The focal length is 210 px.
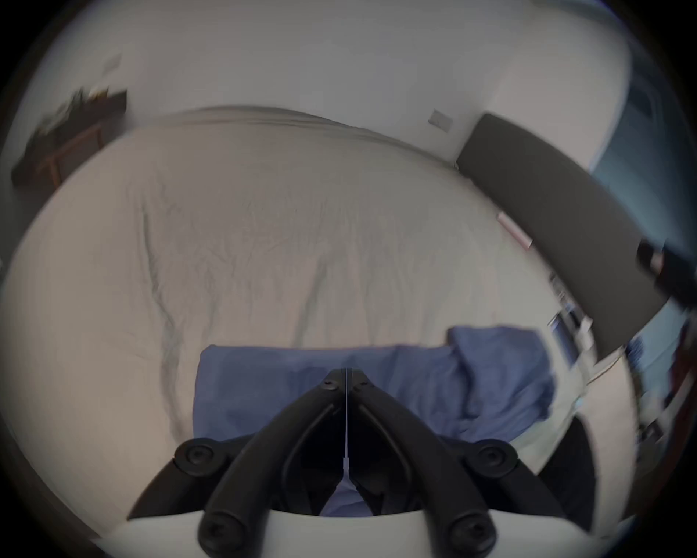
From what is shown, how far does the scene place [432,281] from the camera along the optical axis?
0.32 metres

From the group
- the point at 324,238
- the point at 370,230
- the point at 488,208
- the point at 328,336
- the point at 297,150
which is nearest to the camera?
the point at 328,336

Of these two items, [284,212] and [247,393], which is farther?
[284,212]

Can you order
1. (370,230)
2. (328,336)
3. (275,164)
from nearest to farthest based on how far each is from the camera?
(328,336)
(370,230)
(275,164)

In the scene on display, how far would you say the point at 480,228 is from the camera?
561 mm

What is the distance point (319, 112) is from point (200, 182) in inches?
38.07

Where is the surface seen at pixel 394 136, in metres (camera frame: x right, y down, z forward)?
(0.287, -0.896, 1.093)

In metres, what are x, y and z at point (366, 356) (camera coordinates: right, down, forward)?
(0.018, 0.079, 0.202)

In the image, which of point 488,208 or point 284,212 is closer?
point 284,212

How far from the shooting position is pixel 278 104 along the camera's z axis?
828 millimetres

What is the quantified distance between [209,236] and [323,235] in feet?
0.55

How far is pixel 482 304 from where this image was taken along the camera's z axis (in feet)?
1.05

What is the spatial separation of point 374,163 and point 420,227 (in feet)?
1.11

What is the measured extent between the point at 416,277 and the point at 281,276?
19.6 centimetres

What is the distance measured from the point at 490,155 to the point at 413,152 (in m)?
0.51

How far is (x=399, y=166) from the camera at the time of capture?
26.70 inches

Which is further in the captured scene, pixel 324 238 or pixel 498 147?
pixel 498 147

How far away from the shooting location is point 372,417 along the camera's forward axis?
6.8 centimetres

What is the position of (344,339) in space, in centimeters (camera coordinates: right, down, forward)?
(-0.4, 6.4, 21.3)

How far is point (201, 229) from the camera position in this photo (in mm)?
246

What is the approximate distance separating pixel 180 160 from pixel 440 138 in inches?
57.19

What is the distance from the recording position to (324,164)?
49.1 cm

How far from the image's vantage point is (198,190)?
295 mm
